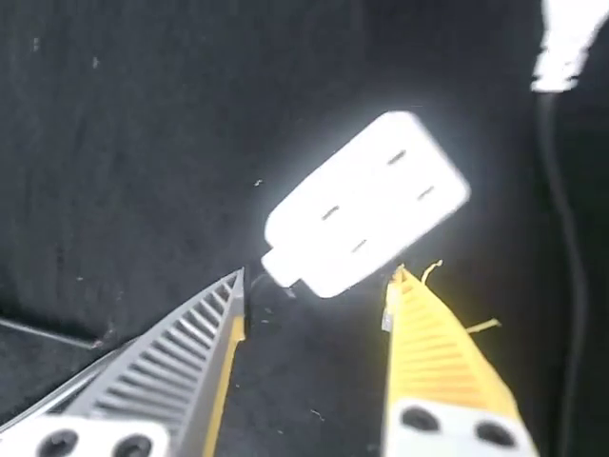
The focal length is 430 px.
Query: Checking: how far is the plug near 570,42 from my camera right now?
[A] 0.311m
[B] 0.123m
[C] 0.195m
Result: B
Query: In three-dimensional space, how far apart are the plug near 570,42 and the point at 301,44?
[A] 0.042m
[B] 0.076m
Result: B
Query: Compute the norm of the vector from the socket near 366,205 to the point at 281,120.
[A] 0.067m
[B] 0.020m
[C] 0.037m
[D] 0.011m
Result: C
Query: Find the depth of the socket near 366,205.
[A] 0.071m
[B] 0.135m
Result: B
